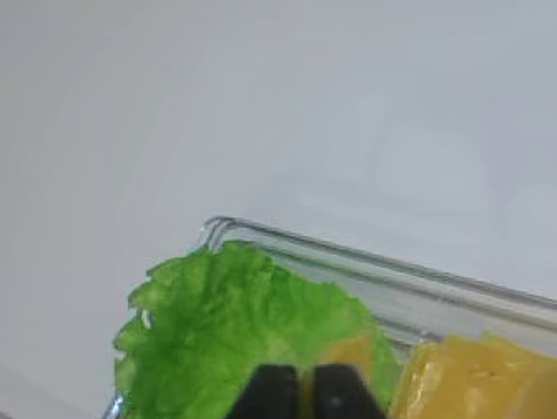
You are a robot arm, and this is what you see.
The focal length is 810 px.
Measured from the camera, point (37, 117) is 59.6cm away.
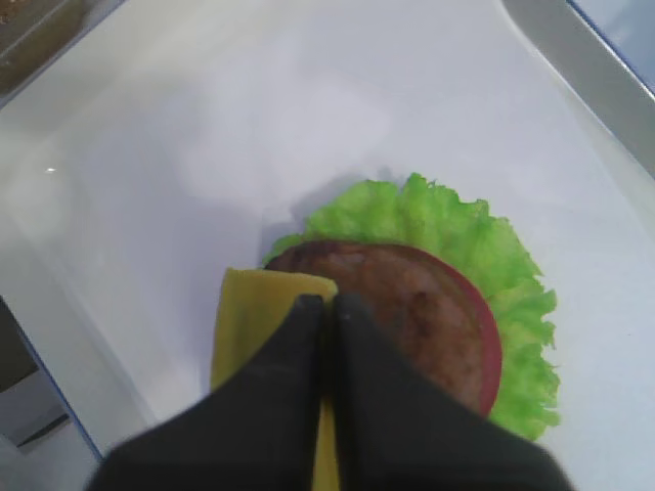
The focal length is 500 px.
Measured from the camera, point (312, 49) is 22.6cm away.
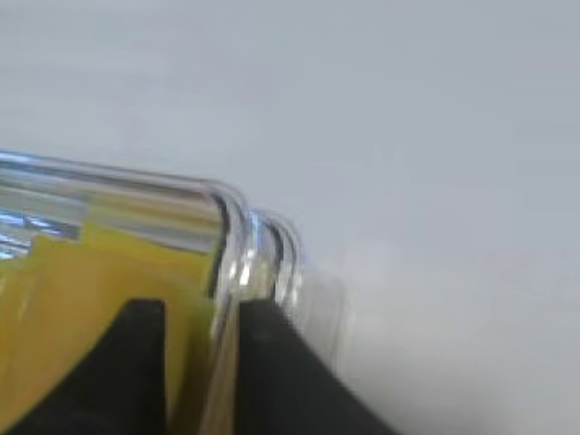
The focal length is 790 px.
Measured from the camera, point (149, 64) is 23.6cm away.
